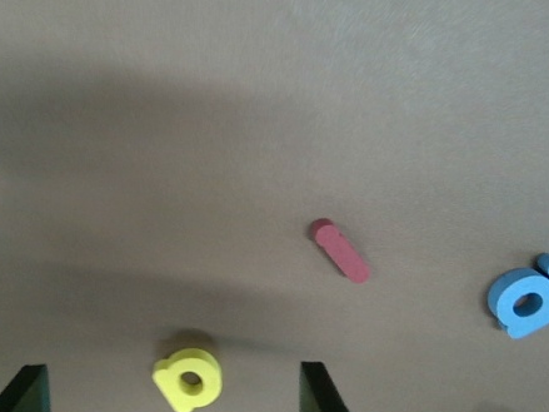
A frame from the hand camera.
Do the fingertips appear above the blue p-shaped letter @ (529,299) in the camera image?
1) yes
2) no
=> 2
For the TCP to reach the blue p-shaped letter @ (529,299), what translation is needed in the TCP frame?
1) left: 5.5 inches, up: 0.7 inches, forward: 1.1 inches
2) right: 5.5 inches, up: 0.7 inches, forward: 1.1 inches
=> 2
